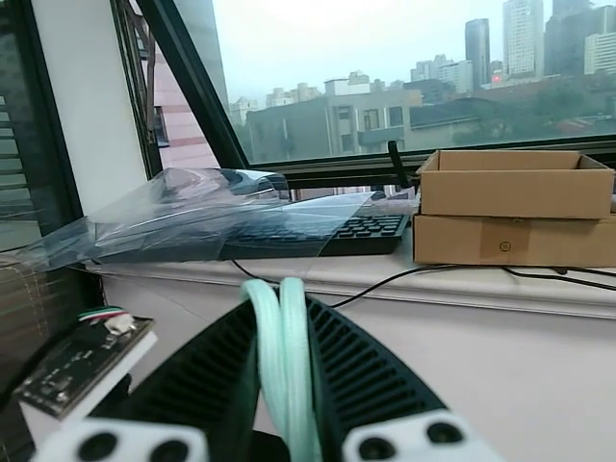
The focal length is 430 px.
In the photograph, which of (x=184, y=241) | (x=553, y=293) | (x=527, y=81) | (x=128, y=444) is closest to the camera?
(x=128, y=444)

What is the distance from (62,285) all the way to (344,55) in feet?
1.976

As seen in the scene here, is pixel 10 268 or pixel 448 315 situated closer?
pixel 448 315

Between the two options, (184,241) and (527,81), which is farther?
(527,81)

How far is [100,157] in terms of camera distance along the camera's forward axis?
0.704 meters

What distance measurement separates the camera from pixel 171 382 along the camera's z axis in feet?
0.299

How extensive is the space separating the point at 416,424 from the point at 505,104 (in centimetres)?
74.8

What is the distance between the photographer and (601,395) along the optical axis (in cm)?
39.5

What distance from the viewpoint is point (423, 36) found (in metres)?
0.714

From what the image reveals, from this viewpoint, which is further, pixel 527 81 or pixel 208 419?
pixel 527 81

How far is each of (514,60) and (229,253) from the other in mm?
542

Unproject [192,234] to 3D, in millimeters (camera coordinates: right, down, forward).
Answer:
(-160, 4, 555)

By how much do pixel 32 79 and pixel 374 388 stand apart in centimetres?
71.0

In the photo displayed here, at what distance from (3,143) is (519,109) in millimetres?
788

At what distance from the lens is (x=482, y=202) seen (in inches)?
14.81

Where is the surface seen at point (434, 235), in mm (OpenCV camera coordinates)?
(107, 4, 400)

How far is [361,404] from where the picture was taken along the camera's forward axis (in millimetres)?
86

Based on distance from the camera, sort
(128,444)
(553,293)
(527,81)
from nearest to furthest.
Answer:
(128,444) < (553,293) < (527,81)

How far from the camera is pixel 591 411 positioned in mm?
404

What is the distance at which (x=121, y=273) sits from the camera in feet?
2.006

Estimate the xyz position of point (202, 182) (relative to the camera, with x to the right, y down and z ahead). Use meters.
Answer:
(-0.180, -0.076, 0.672)

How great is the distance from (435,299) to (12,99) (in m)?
0.628

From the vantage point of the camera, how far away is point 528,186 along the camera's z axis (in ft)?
1.187
